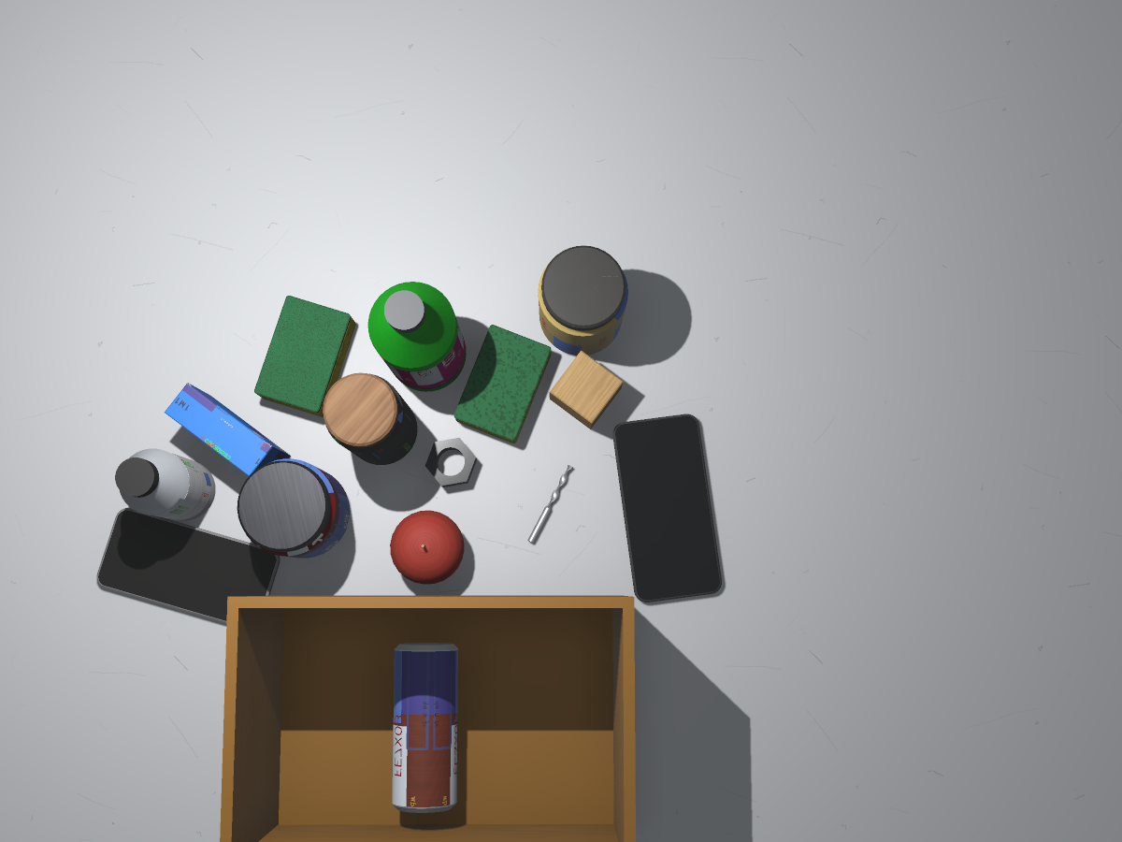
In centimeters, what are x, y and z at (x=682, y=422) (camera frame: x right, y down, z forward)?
(10.6, 0.1, 116.1)

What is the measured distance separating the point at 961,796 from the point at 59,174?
0.961 m

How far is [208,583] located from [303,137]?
0.405 metres

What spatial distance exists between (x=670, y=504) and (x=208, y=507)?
0.401m

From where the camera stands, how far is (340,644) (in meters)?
1.141

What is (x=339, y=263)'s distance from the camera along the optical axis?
1.186 meters

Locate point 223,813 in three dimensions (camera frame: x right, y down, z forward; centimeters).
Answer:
(-24.4, 28.4, 96.0)

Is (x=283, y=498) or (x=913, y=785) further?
(x=913, y=785)

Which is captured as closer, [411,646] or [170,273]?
[411,646]

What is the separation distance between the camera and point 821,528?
1158 mm

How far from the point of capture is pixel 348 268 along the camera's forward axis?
3.888 feet

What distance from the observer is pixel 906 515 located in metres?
1.160

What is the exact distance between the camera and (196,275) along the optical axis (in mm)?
1183

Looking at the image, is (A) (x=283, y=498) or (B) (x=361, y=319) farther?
(B) (x=361, y=319)

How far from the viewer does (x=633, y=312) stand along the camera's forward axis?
3.876 ft

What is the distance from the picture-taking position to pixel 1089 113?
120.7 cm

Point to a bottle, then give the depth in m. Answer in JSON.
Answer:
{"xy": [165, 485], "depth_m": 1.043}

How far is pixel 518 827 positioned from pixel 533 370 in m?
0.384
